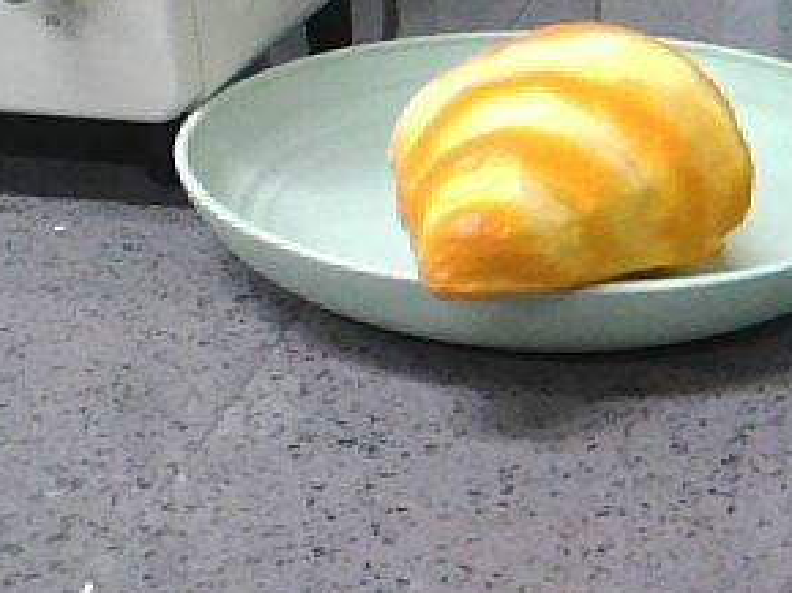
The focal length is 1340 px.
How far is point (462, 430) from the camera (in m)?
0.28
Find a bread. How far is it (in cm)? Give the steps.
Location: (577, 154)
Endpoints: (396, 185), (735, 125)
Span in pixels = √((735 - 396)² + (185 - 125)²) = 344 px
Physical span ≈ 7.5 cm
Depth = focal length · physical span / span in pixels = 1340 · 7.5 / 344 = 29.2 cm
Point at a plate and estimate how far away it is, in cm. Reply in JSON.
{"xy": [279, 159], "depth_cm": 37.7}
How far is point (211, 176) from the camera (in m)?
0.34
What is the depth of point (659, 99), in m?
0.29
